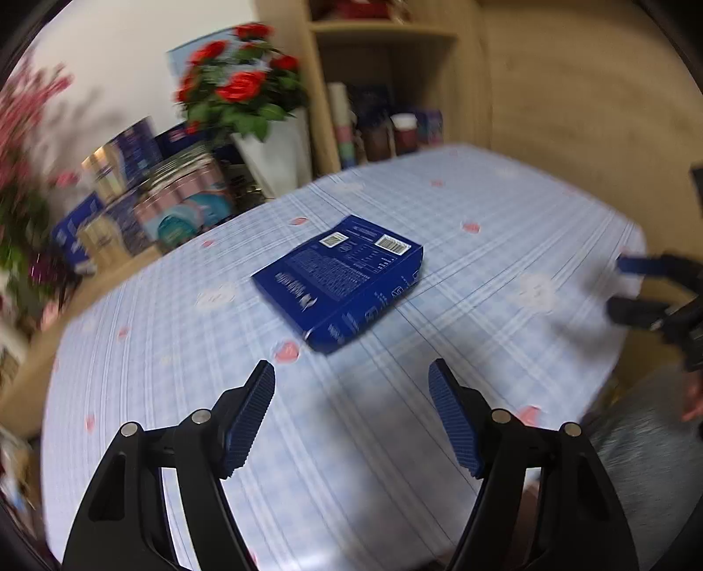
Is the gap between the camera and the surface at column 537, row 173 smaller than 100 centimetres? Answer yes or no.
Yes
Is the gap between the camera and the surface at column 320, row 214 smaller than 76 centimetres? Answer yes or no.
Yes
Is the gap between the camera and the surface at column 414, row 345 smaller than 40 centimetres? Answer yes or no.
Yes
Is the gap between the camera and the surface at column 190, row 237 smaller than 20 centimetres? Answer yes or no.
No
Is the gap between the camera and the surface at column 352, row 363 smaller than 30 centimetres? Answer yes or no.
Yes
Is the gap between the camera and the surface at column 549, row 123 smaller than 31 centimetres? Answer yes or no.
No
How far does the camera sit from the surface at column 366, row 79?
Around 71.5 centimetres
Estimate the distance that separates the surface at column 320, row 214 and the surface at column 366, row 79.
Around 66.4 centimetres
